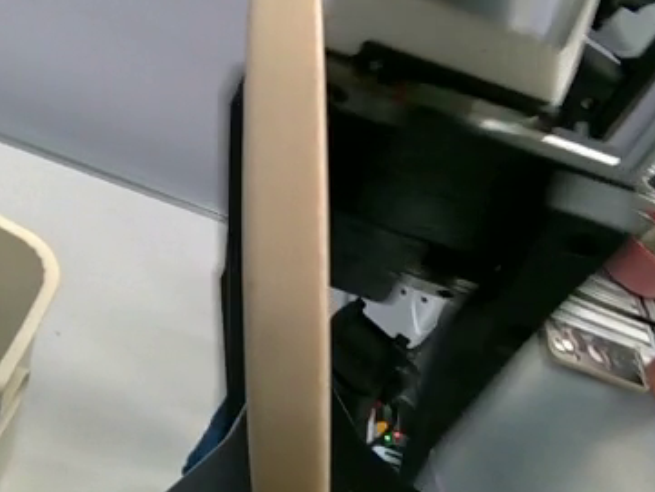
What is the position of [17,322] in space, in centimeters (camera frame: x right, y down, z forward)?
(-21.9, 5.4, 48.9)

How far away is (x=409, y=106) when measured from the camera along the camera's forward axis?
171mm

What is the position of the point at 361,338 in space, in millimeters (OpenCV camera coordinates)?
(29, 79, 594)

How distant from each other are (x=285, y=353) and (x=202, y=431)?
0.603 meters

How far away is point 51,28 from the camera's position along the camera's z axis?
32.13 inches

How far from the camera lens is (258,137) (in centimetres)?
6.0

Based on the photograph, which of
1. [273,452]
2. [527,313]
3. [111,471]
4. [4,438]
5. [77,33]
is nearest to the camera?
[273,452]

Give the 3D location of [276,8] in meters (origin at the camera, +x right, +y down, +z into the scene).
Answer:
(-0.005, -0.022, 0.068)

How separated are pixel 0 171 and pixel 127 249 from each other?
6.75 inches

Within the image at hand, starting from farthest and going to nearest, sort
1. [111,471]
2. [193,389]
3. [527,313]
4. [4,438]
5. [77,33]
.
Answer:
[77,33]
[193,389]
[111,471]
[4,438]
[527,313]

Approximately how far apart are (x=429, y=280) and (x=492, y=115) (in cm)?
6.9

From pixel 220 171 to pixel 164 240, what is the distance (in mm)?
153

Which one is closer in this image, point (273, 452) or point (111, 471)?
point (273, 452)

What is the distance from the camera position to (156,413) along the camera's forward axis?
0.628 metres

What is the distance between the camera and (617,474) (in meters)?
0.788

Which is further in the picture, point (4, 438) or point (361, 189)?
point (4, 438)

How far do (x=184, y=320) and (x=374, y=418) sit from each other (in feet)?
0.721

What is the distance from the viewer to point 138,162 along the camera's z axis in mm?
910

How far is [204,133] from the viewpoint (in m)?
0.880

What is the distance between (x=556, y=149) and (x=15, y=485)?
51.2 centimetres

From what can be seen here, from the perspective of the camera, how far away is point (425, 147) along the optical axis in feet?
0.576

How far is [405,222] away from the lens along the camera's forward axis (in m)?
0.197

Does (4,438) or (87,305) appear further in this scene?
(87,305)
